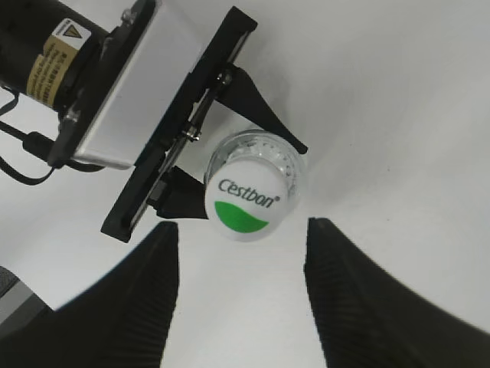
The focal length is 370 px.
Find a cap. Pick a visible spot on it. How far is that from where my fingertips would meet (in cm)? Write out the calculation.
Where the fingertips would meet: pixel (243, 249), depth ≈ 12.1 cm
Cap: pixel (247, 206), depth ≈ 13.1 cm
Ahead = object depth − fingertip depth = 13.1 − 12.1 = 1.0 cm
Right of the fingertips ≈ 0.1 cm
Down from the fingertips ≈ -1.3 cm
Straight-line distance = √(ahead² + right² + down²) = √(1.0² + 0.1² + (-1.3)²) = 1.6 cm
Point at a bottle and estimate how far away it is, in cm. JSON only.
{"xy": [254, 179], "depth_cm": 13.0}
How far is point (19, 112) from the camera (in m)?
0.33
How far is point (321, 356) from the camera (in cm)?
32.9
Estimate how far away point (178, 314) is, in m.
0.34
